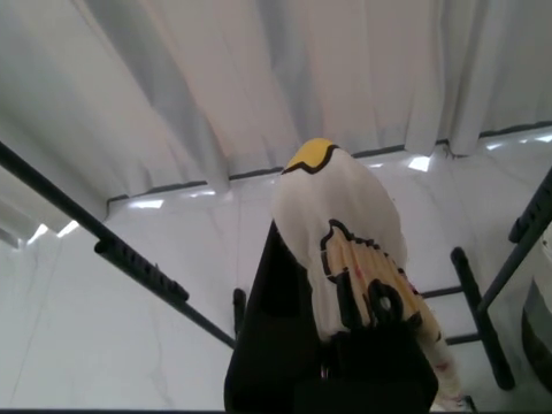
### For this image, is the camera closer to point [518, 397] or not, when compared with point [491, 194]? Yes or no?
yes

### Which of point [329, 131] or point [38, 44] is the shorter distance from the camera? Tell me briefly.
Point [38, 44] sits closer.

### How far is point [452, 132] beyond point [452, 29] as seen from the camera? Tell me briefly.
Point [452, 132] is 0.27 meters farther back.

### Roughly how far is point [518, 397] from point [452, 29] in the actual scene? Tell me briefly.
About 1.01 meters.

### Compute the depth of point [329, 110] in camera coordinates. Tell me briefly.
About 1.32 meters from the camera.

